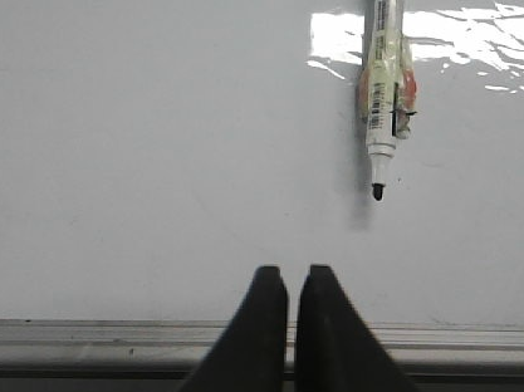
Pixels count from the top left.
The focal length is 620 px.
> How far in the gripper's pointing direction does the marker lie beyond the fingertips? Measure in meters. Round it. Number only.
0.20
